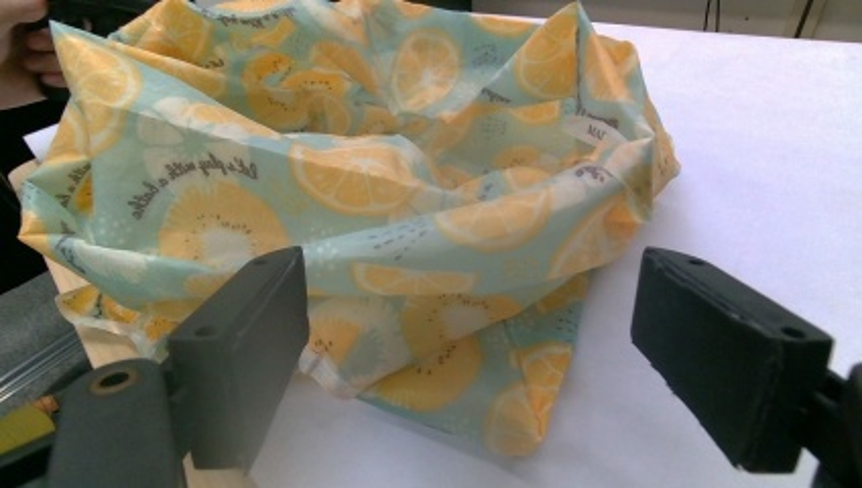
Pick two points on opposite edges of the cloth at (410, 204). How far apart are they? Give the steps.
True size ~ 25.3 cm
Opposite edges: (53, 138), (626, 245)
Size in the image = sqrt((626 - 53)**2 + (245 - 138)**2) = 583 px
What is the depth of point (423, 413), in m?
0.17
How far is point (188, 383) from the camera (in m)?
0.06
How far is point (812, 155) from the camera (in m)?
0.26
